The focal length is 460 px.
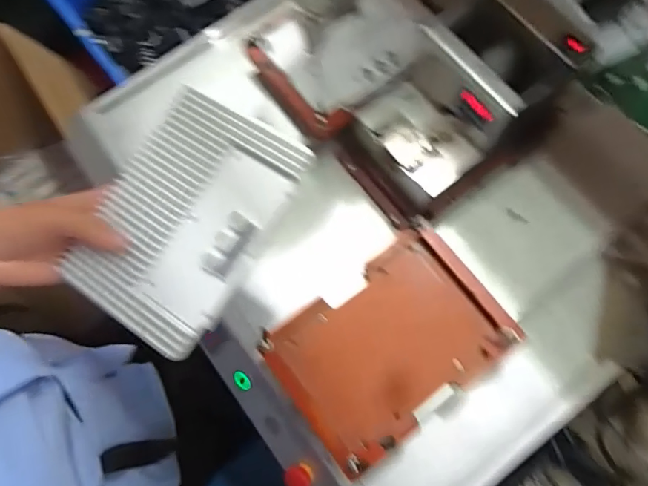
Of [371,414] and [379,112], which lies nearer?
[371,414]

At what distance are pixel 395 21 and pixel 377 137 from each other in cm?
15.0

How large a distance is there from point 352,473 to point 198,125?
0.334 meters

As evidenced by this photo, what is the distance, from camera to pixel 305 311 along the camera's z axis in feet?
1.568

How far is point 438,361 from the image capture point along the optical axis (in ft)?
1.525

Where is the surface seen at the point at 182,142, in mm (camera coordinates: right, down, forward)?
(-112, -80, 372)

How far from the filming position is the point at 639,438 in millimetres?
532

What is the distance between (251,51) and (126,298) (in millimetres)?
343

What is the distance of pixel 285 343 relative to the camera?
0.466 meters

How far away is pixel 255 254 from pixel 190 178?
0.202 metres

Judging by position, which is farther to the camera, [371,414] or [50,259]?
[371,414]

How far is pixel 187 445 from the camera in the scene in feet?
2.663

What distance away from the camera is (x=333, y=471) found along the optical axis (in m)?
0.475

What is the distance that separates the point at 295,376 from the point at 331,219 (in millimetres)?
200

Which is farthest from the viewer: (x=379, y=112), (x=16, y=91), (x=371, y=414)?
(x=16, y=91)

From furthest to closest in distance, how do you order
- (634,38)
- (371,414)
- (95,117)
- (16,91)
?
1. (634,38)
2. (16,91)
3. (95,117)
4. (371,414)

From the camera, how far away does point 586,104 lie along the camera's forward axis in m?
0.534

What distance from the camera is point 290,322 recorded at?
473mm

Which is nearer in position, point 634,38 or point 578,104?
point 578,104

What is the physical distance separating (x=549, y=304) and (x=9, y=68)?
0.813m

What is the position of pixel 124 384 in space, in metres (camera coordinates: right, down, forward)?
(-0.228, 0.163, 0.533)

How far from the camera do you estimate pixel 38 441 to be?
284 millimetres

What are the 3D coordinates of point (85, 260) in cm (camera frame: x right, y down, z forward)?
(-18.9, 1.4, 36.9)
